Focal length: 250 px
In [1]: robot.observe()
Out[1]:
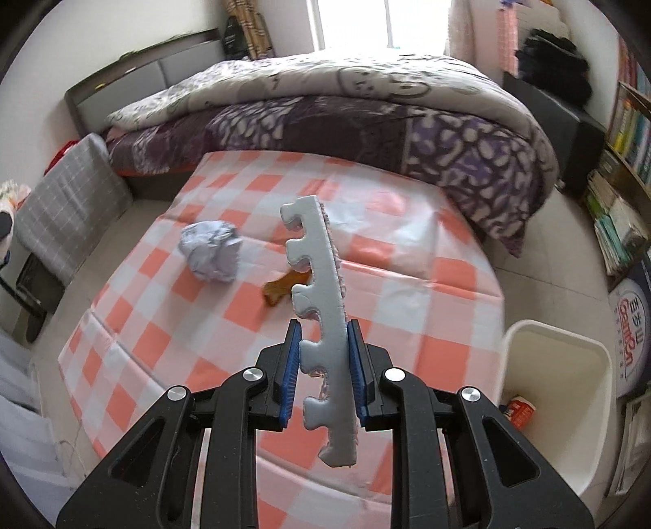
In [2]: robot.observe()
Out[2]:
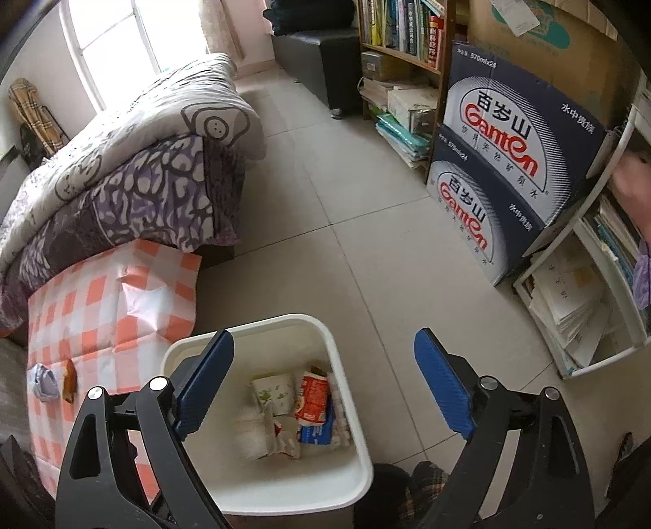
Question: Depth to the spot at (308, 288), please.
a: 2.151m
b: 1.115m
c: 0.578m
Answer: c

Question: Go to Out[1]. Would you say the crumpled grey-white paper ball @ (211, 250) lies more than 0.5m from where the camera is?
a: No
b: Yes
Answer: a

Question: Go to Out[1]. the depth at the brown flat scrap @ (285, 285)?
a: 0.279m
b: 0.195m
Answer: a

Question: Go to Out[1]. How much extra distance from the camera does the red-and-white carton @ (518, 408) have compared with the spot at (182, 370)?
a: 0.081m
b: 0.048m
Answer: b

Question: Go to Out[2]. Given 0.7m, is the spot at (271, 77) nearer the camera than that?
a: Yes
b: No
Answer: b

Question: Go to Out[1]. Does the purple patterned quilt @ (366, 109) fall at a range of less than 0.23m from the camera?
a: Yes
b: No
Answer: b

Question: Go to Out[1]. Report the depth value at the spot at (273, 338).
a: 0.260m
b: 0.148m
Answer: a

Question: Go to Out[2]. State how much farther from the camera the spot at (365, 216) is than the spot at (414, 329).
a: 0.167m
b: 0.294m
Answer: a

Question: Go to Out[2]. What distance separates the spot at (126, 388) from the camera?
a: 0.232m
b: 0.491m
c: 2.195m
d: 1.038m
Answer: a

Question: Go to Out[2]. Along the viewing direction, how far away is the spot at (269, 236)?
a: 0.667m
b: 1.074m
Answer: a

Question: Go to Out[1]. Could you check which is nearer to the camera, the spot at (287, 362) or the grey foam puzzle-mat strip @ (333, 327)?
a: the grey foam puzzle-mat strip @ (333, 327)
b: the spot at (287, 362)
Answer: b

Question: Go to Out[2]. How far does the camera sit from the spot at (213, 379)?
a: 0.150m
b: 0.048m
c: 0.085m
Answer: c

